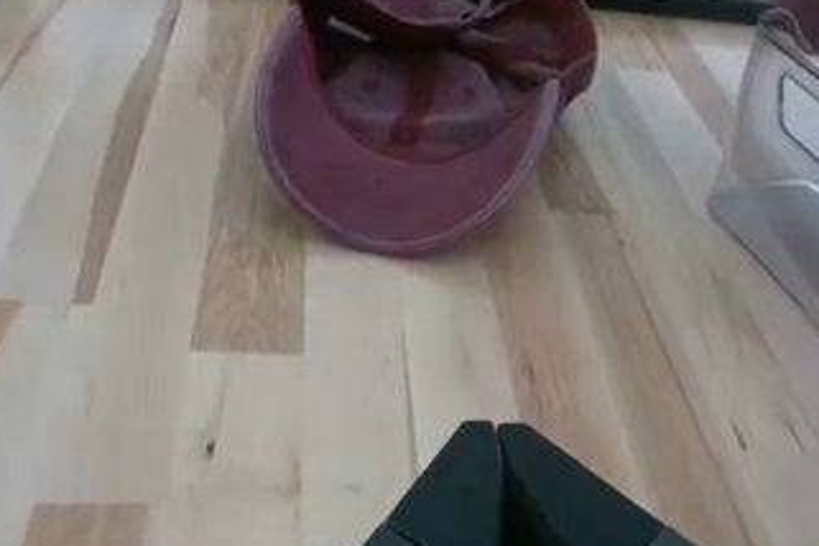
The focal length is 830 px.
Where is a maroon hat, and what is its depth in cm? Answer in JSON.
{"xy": [417, 88], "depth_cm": 50.2}
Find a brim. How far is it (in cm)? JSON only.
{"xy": [394, 205], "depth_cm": 41.8}
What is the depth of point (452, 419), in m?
0.331
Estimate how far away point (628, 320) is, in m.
0.392
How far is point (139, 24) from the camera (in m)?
0.551
